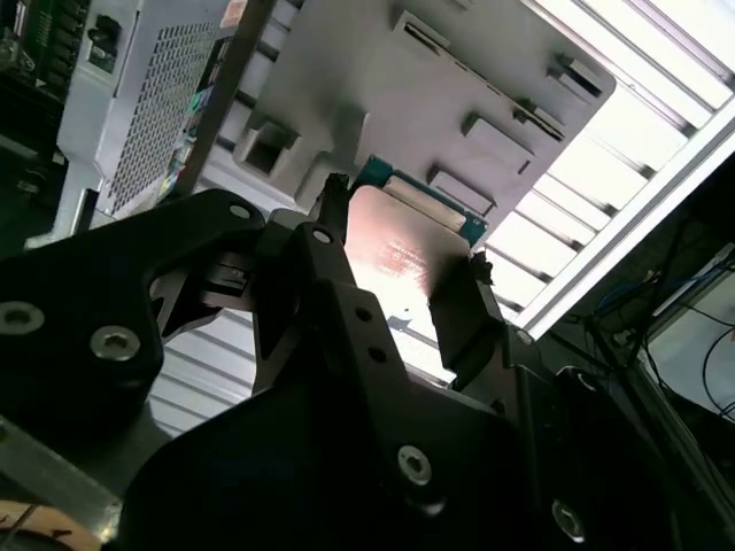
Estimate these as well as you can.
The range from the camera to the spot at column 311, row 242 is 103 millimeters.
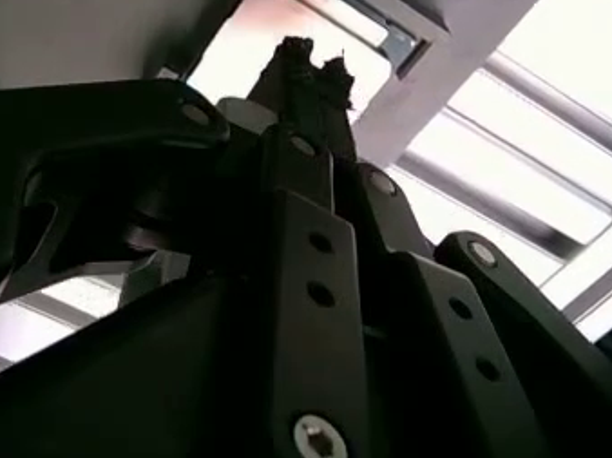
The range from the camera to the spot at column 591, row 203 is 242 millimeters.
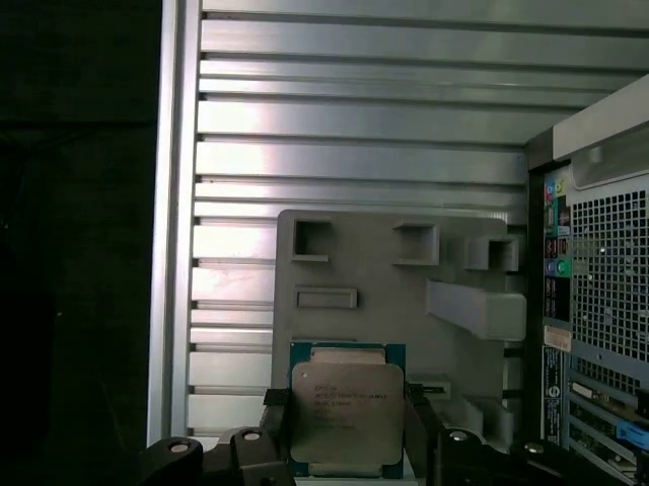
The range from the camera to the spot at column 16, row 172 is 1167 millimeters.
